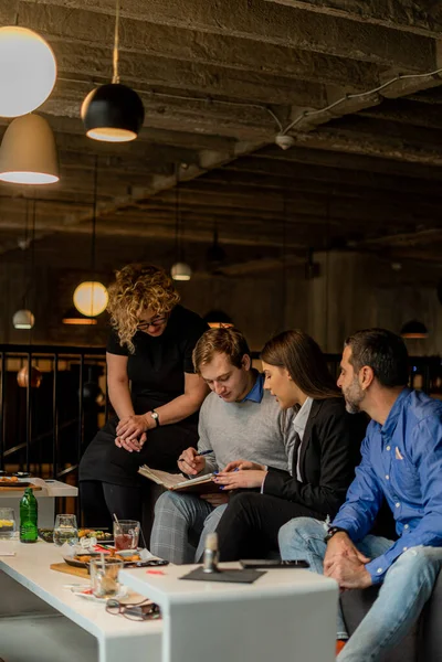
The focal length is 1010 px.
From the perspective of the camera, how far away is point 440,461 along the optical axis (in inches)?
128

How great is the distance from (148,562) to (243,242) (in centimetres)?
1108

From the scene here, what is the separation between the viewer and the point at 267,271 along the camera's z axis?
54.3ft

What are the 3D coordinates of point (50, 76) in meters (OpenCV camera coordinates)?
(-0.58, -0.87, 3.46)

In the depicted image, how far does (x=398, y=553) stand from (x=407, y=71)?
3.49 meters

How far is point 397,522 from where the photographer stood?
3.47m

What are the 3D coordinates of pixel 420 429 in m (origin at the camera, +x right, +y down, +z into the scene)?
(0.66, 0.33, 3.34)

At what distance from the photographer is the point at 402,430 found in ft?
11.2

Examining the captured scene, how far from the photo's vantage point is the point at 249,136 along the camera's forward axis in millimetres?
7402

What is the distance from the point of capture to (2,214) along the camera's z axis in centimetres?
1256

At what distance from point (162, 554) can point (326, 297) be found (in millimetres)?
11268

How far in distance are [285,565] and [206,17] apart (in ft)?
10.4

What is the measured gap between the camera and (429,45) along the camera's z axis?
19.0 feet

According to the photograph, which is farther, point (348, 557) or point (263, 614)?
point (348, 557)

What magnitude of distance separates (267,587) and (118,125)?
2019mm

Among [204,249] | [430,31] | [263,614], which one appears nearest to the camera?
[263,614]

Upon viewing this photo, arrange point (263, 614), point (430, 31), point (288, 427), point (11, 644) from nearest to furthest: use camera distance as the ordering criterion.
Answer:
point (263, 614) < point (11, 644) < point (288, 427) < point (430, 31)

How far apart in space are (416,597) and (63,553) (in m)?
1.23

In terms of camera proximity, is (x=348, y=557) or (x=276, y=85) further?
(x=276, y=85)

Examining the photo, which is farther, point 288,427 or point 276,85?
point 276,85

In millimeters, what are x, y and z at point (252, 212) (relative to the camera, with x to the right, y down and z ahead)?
(374, -1409, 11984)

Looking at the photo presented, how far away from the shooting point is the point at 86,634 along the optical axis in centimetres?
368

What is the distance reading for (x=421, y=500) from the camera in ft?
11.0
